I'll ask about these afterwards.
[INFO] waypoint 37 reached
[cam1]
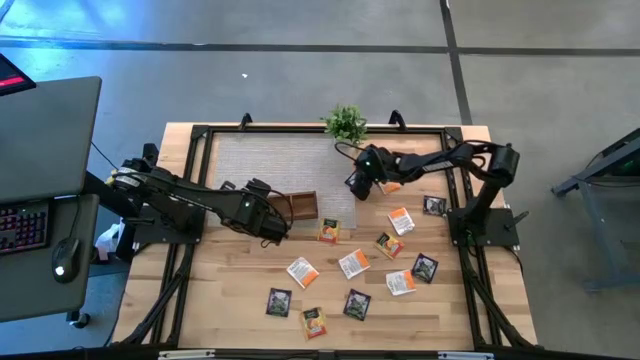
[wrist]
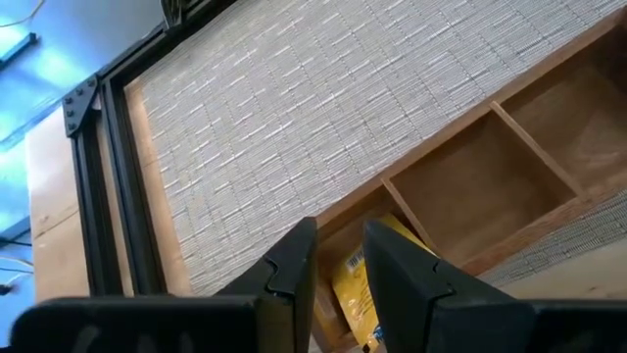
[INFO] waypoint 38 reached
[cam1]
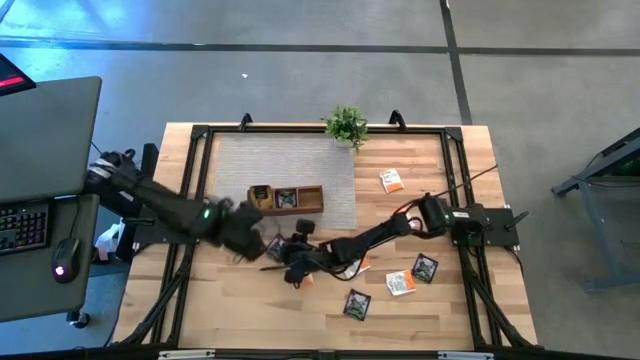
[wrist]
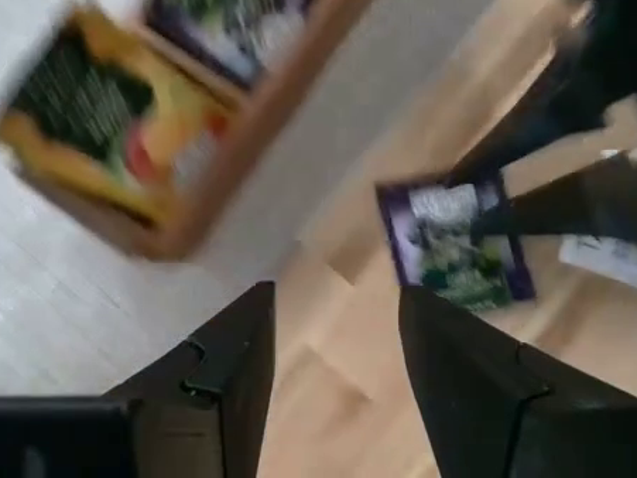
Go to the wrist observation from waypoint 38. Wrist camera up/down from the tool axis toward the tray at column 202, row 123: up
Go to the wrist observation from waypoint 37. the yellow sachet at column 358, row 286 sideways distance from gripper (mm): 16 right
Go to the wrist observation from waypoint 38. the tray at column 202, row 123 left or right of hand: left
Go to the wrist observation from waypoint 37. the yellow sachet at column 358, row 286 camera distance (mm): 202
